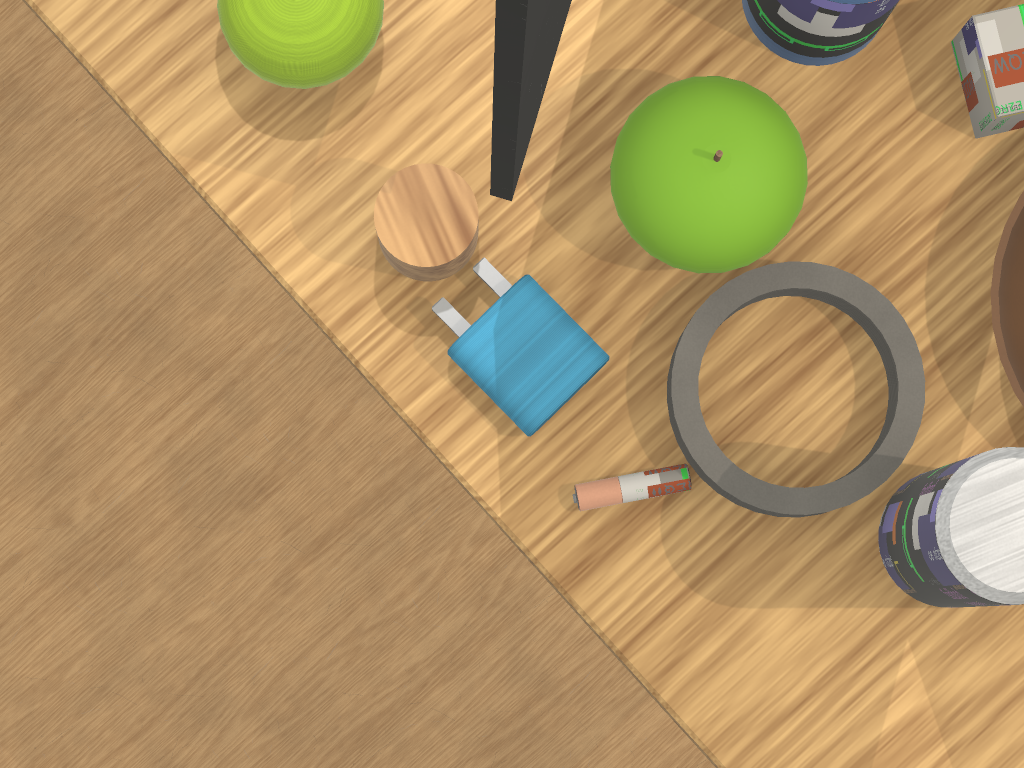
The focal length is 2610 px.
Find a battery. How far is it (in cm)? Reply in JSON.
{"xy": [632, 487], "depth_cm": 99.6}
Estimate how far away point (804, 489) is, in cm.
98.3
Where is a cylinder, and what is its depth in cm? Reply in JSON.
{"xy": [426, 222], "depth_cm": 97.4}
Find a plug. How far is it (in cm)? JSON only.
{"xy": [522, 349], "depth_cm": 98.8}
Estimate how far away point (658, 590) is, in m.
1.003
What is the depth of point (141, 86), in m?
1.018
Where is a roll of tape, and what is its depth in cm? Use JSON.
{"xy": [877, 328], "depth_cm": 99.0}
